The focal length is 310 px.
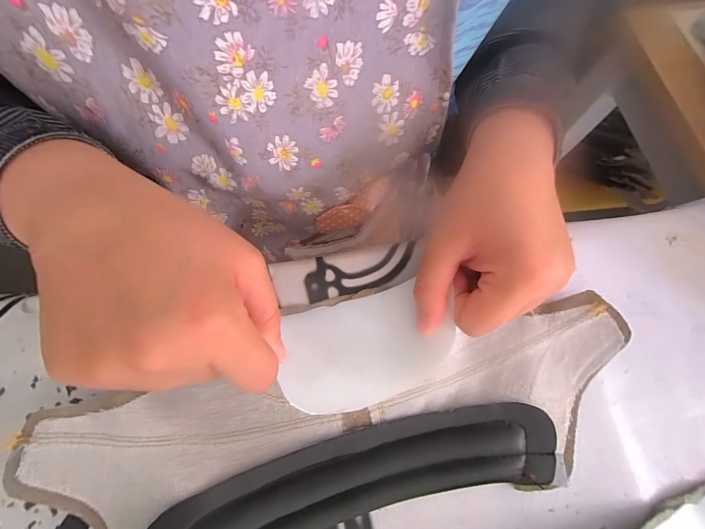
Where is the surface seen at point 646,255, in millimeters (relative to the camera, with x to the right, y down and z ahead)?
(224, -6, 236)

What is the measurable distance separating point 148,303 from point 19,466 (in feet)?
0.466

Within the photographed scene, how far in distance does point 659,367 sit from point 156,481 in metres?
0.319

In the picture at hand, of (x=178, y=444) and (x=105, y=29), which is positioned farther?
(x=178, y=444)

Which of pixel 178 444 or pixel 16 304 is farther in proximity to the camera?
pixel 16 304

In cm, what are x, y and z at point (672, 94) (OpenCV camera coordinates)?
(31.9, -16.9, 30.9)

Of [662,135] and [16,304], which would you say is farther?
[662,135]

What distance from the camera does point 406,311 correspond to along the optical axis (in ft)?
0.685

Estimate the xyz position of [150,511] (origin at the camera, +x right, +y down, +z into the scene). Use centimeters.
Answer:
(-10.4, 12.8, 16.0)

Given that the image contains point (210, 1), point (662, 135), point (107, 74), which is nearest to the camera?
point (210, 1)

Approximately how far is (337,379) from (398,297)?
2.66 inches

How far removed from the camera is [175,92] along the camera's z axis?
6.49 inches

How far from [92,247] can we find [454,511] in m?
0.232

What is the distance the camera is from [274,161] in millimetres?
206

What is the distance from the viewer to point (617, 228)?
24.3 centimetres

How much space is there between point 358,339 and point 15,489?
195 millimetres

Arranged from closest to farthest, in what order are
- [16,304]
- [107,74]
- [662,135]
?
[107,74] < [16,304] < [662,135]

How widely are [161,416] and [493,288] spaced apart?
197 mm

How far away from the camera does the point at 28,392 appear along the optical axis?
0.203 meters

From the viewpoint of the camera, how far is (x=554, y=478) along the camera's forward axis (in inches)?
7.09

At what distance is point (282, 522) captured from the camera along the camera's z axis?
0.167 meters

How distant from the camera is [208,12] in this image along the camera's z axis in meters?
0.142

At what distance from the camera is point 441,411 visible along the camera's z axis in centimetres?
19.4
